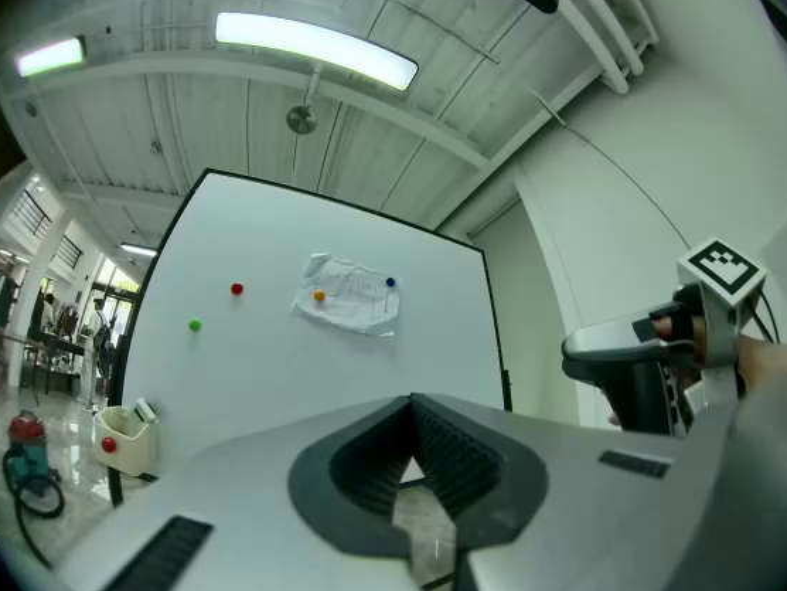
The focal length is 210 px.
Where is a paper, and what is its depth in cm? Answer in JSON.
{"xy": [347, 296], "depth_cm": 61.3}
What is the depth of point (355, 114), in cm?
124.0
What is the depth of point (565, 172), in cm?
113.2
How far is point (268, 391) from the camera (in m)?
0.412
